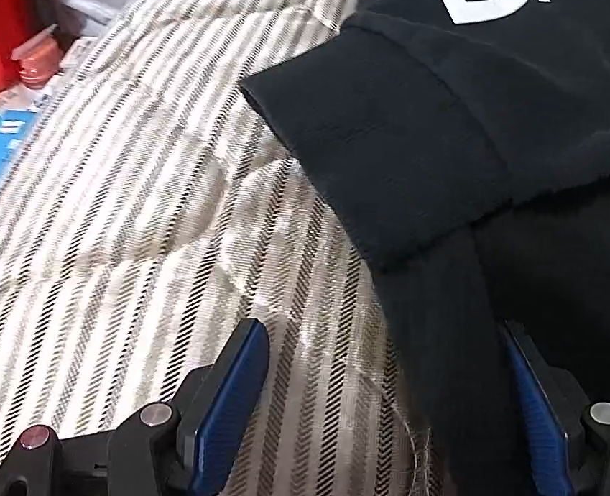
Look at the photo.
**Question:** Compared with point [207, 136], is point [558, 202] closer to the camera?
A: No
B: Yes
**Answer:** B

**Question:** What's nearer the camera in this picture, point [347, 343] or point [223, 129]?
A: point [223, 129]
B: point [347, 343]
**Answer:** B

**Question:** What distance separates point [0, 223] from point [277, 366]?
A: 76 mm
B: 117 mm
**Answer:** B

